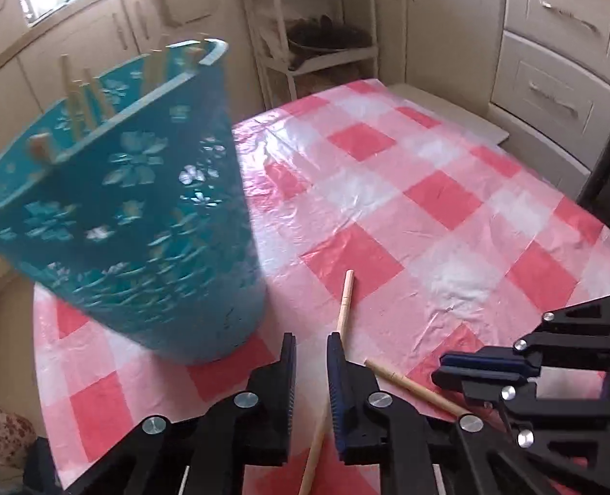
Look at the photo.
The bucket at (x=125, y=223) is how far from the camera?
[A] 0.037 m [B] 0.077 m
B

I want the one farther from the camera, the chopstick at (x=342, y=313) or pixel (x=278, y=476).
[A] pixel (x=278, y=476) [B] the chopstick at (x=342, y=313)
B

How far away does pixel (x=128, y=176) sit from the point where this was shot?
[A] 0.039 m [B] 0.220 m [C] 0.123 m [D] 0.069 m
D

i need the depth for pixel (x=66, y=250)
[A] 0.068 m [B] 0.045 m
A

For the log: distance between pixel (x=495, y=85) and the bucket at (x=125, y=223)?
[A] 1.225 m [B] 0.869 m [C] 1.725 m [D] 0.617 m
B

